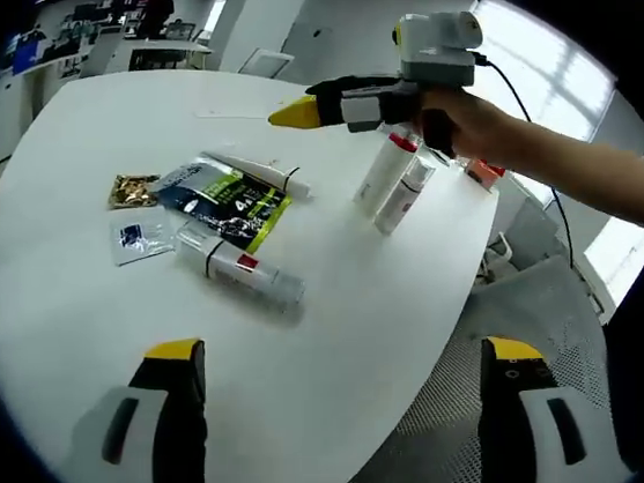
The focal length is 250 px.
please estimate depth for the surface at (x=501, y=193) approx. 74.3in
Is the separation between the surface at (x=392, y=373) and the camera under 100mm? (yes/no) no
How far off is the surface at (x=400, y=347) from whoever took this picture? approx. 8.8in
